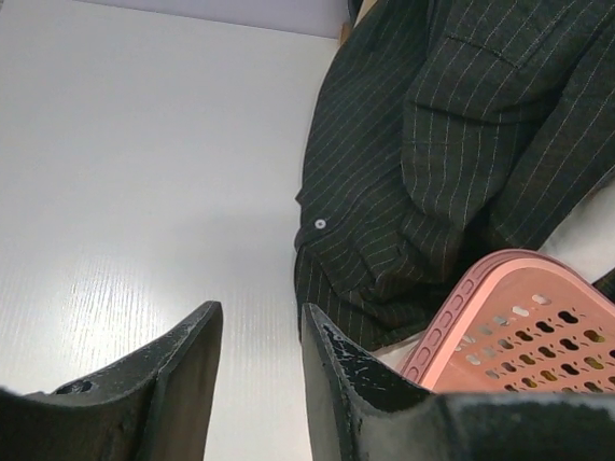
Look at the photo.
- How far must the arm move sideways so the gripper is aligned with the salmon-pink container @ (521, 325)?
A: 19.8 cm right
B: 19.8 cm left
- A
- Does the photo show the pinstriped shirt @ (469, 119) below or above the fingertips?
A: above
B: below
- A
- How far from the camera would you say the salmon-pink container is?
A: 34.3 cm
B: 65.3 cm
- A
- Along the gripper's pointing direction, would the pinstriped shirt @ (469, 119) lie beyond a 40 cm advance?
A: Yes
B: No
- B
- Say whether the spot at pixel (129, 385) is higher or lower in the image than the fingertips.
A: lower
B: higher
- A
